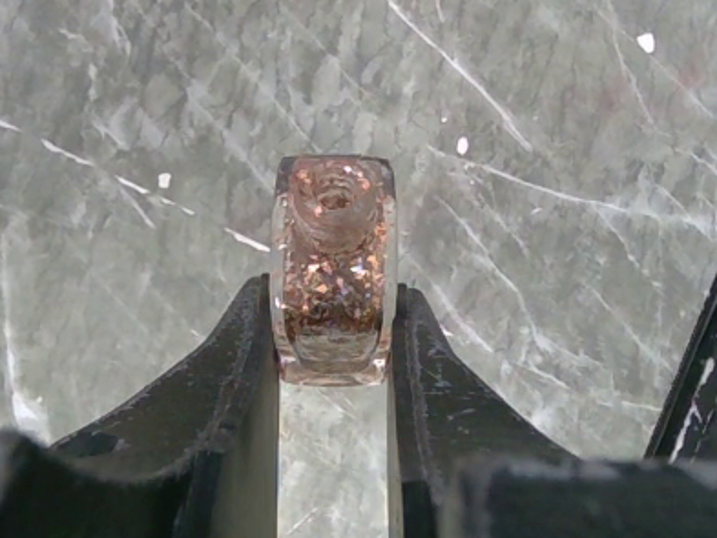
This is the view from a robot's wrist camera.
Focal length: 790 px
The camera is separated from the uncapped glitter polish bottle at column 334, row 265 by five inches.
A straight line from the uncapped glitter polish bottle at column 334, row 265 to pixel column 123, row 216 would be eleven inches long.
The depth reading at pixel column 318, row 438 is three inches.
